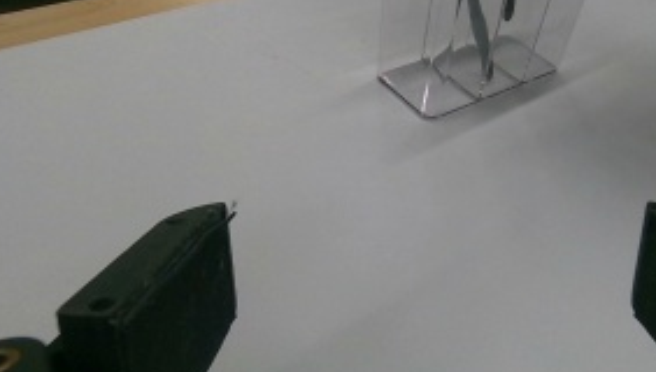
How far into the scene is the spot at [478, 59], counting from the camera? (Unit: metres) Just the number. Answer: 0.290
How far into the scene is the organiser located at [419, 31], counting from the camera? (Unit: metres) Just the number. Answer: 0.279
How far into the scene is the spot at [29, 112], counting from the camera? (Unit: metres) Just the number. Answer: 0.307
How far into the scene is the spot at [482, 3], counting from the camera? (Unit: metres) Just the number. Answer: 0.262
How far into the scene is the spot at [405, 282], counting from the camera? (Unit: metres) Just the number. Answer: 0.223
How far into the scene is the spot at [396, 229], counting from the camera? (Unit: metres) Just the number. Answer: 0.246
